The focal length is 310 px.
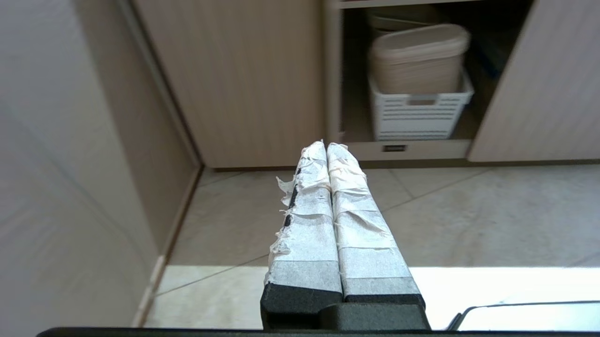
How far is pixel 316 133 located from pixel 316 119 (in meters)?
0.051

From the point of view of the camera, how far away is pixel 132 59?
2.303 ft

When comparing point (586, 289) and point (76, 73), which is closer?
point (76, 73)

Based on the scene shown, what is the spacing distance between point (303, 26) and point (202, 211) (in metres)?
0.601

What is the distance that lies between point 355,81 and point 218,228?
2.408ft

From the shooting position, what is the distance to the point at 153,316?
28.32 inches

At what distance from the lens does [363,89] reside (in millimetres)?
1110

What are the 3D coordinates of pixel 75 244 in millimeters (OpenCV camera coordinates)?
(-394, 125, 525)

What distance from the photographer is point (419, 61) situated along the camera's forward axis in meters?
0.758

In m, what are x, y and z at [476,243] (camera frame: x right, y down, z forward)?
(0.460, 0.185, 0.789)

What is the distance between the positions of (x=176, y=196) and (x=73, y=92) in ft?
1.402

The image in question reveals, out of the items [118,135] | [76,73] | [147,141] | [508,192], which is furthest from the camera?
[508,192]

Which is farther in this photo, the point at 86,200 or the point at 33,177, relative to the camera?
the point at 86,200

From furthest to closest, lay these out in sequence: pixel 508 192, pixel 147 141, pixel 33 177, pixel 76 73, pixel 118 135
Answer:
pixel 508 192
pixel 147 141
pixel 118 135
pixel 76 73
pixel 33 177

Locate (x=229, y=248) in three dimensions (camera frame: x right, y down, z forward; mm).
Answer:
(-196, 208, 834)

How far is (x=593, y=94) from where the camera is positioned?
0.743 metres

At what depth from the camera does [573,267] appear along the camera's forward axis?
2.344 feet

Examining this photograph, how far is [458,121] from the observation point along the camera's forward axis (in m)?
0.932

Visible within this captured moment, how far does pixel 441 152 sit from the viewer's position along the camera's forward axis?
93.5 cm

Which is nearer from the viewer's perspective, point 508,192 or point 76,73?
point 76,73

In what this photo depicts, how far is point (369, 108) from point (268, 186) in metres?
0.422

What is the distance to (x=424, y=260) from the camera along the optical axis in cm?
77.0

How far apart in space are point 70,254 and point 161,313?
0.295 meters
